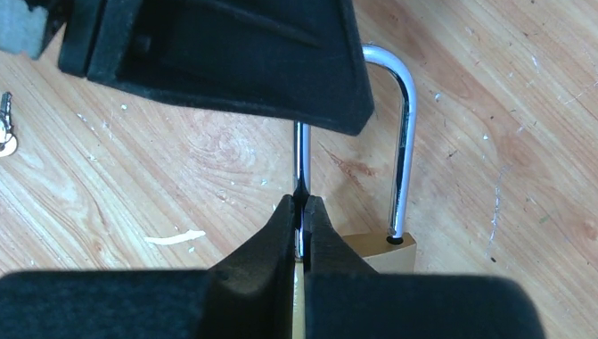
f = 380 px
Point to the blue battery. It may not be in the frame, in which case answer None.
None
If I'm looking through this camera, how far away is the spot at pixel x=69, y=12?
~0.071 m
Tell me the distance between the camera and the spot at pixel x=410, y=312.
~0.032 m
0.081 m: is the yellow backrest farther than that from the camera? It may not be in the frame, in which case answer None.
None
